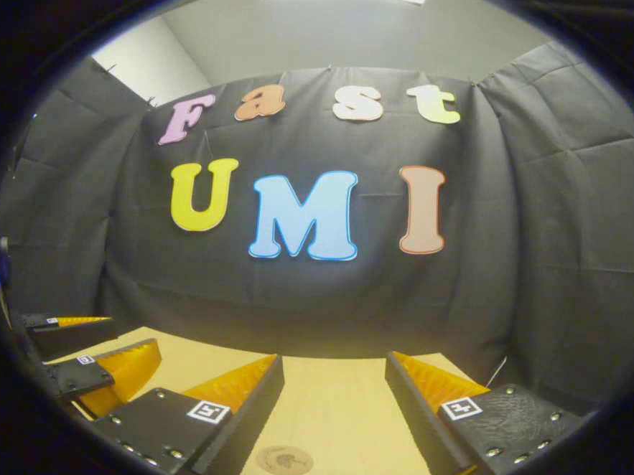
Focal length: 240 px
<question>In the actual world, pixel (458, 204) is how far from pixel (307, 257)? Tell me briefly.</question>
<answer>Around 13.8 inches.</answer>
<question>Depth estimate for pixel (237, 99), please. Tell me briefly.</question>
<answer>19.1 inches.</answer>
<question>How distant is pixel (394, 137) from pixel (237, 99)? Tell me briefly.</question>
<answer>Best guess: 16.6 inches.</answer>
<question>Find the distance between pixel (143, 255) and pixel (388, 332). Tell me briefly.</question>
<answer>24.7 inches</answer>
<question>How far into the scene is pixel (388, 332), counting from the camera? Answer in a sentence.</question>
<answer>That's 16.9 inches.</answer>
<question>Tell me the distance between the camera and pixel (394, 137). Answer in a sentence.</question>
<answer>The depth is 18.0 inches.</answer>
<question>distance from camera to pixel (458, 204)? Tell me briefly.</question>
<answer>Looks like 16.9 inches.</answer>
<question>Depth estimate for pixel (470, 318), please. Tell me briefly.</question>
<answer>About 16.5 inches.</answer>
